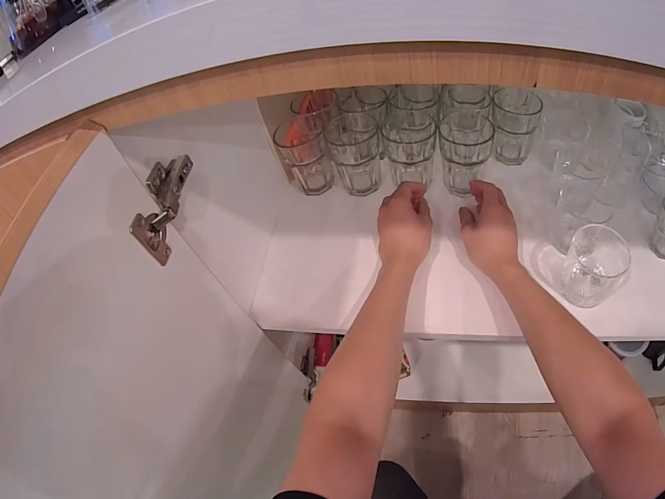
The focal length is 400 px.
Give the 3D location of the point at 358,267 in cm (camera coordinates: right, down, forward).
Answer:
(3.8, 2.6, 58.1)

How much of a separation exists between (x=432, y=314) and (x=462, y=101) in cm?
38.5

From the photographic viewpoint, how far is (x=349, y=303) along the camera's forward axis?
21.64 inches

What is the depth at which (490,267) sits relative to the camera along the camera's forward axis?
1.553 feet

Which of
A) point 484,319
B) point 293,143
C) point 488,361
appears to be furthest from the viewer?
point 488,361

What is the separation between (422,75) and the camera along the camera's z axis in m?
0.206

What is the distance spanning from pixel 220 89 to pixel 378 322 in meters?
0.302

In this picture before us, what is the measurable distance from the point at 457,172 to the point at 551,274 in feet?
0.725

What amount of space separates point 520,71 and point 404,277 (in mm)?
339

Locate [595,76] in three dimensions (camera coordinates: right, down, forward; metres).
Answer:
(0.144, -0.104, 0.173)

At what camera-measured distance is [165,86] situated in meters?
0.237

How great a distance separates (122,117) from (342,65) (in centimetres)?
17.8

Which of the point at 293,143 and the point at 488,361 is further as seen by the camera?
the point at 488,361

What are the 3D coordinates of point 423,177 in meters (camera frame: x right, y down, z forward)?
(0.144, -0.118, 0.622)

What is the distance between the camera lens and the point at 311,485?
28.2 cm

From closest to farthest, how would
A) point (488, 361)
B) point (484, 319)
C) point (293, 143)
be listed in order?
point (484, 319) → point (293, 143) → point (488, 361)

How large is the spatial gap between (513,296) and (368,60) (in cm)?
34.6

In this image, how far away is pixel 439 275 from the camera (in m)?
0.555

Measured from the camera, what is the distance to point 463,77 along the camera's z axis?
0.201 metres

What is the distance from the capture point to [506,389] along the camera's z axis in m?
0.765

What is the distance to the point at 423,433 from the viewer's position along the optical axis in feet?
2.735

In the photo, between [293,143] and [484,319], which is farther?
[293,143]
